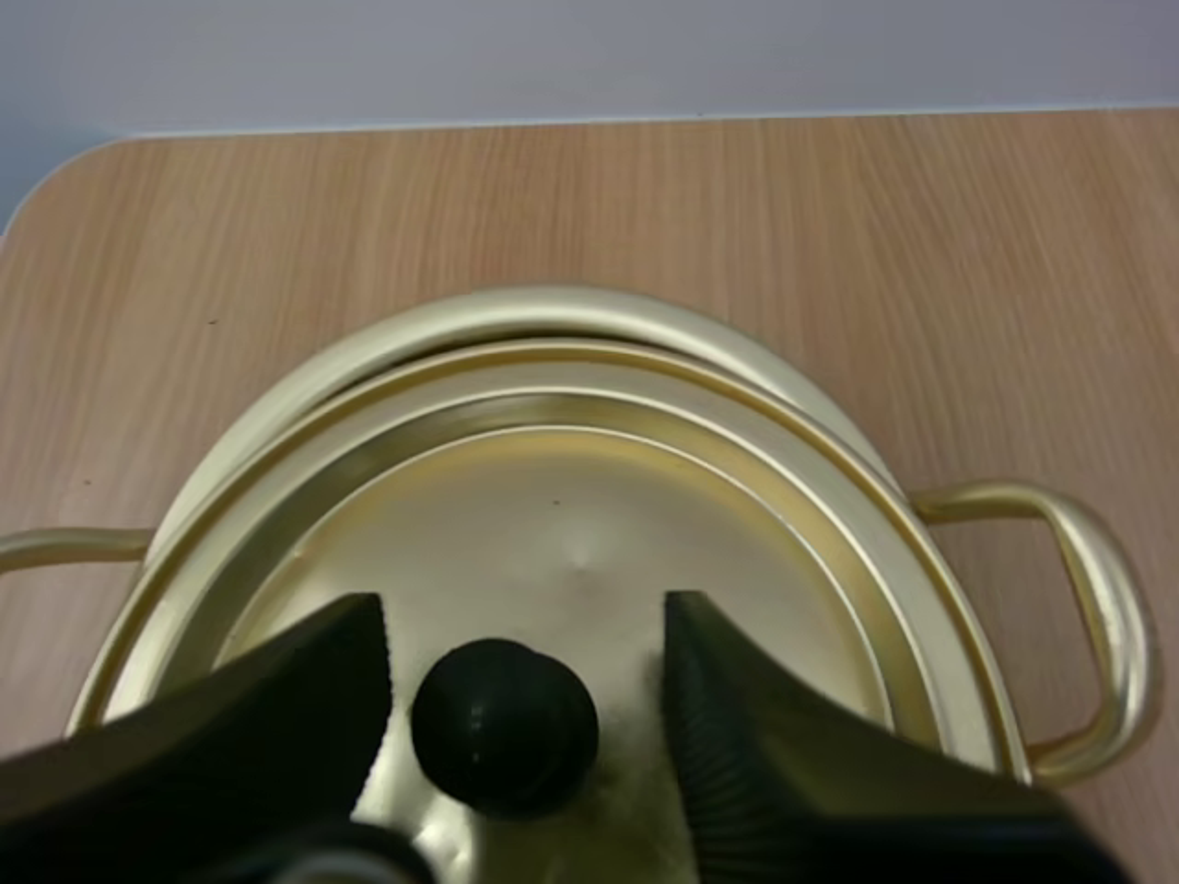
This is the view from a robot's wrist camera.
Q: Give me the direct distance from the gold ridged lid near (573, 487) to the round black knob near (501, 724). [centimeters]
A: ~5 centimeters
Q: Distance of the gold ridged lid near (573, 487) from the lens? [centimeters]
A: ~14 centimeters
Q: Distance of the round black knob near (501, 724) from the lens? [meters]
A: ~0.10 meters
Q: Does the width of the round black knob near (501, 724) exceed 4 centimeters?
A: no
